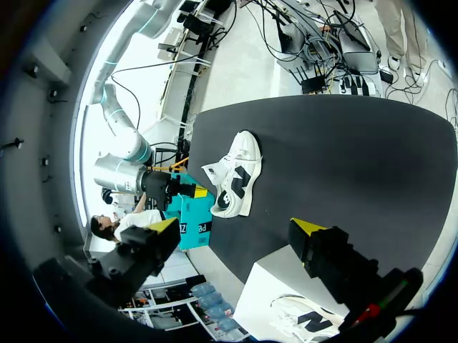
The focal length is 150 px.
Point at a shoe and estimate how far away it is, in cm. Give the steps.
Position in the image: (234, 174)
Opposite edges: (210, 180), (261, 170)
Size in the image = sqrt((261 - 210)**2 + (180 - 170)**2) = 52 px
Actual size ~ 15.7 cm
Depth = focal length * actual size / size in the image = 150 * 15.7 / 52 = 45.3 cm
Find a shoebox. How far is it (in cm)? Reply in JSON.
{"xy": [277, 276], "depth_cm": 22.4}
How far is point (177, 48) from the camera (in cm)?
232.7
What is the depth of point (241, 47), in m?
1.82
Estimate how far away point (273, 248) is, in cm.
40.0
